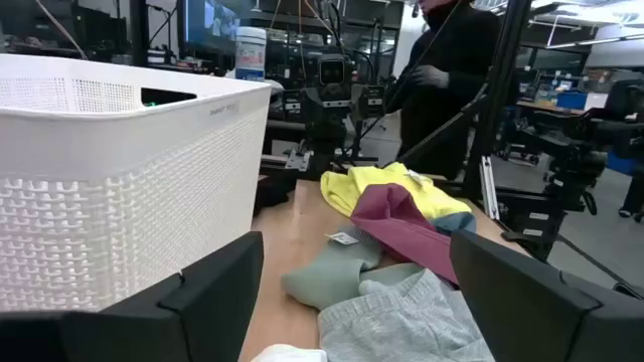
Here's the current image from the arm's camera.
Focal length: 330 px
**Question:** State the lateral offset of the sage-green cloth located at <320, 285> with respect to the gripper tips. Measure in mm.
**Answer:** Left 15 millimetres

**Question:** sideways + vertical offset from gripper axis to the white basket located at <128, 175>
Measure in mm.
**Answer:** Left 92 millimetres / up 13 millimetres

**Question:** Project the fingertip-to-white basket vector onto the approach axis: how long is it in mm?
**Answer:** 31 millimetres

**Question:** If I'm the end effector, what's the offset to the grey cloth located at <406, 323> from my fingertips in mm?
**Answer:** Right 64 millimetres / down 165 millimetres / forward 139 millimetres

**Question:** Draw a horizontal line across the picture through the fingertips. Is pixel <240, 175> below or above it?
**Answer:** Above

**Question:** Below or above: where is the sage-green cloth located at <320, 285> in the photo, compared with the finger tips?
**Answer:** Below

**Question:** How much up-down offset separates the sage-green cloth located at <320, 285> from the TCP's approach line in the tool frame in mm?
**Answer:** Down 167 millimetres

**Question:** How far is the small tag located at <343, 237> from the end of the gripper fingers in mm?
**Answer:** 388 millimetres

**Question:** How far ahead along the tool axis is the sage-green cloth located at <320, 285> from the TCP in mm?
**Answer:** 197 millimetres

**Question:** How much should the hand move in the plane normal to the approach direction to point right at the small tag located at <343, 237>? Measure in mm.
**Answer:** Right 17 millimetres / down 188 millimetres

